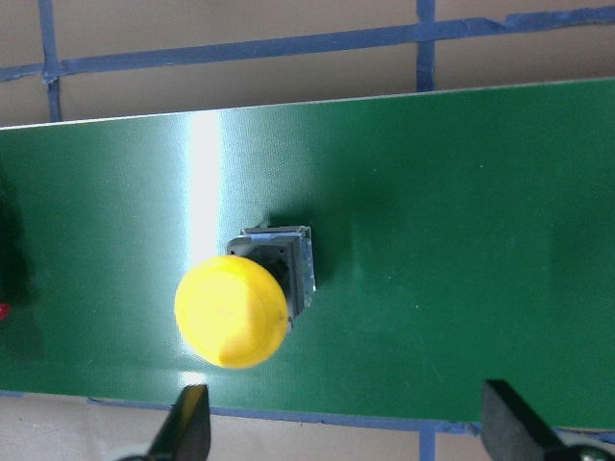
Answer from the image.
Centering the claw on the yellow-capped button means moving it thirty-eight millimetres to the left and thirty millimetres up.
